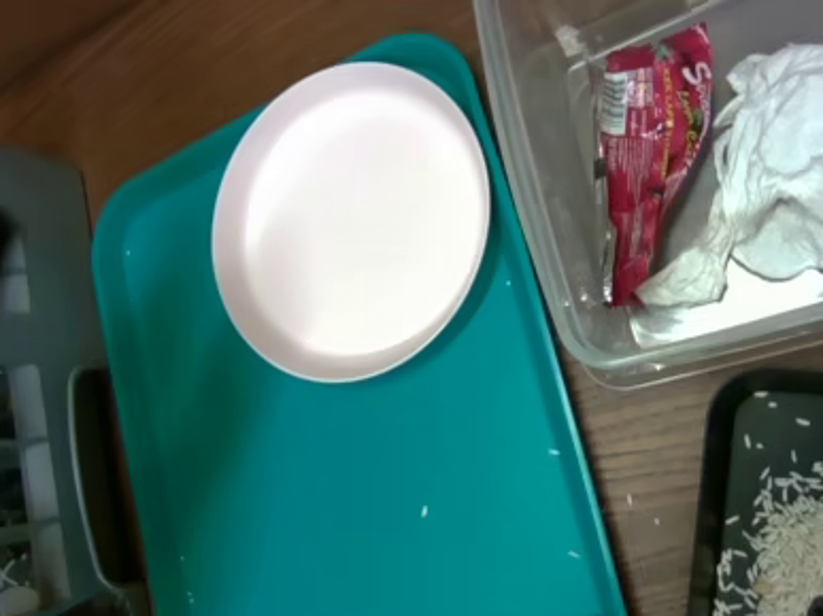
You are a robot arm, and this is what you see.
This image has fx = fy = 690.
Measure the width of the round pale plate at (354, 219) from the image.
Around 188 millimetres across.
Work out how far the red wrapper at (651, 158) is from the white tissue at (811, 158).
72 millimetres
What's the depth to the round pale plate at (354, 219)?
Roughly 416 millimetres.
